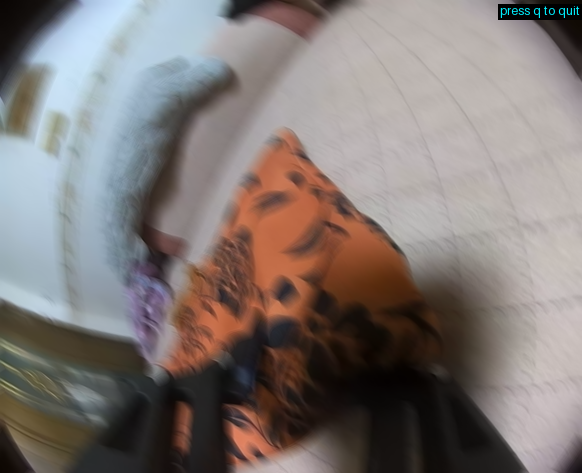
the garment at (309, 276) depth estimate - 0.102 meters
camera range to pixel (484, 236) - 0.075 meters
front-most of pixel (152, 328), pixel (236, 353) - Pixel (236, 353)
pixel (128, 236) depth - 0.465 meters
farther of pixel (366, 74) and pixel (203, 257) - Pixel (203, 257)
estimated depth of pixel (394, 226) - 0.117 meters
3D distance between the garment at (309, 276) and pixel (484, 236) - 0.087 meters
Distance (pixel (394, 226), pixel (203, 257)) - 0.339 meters
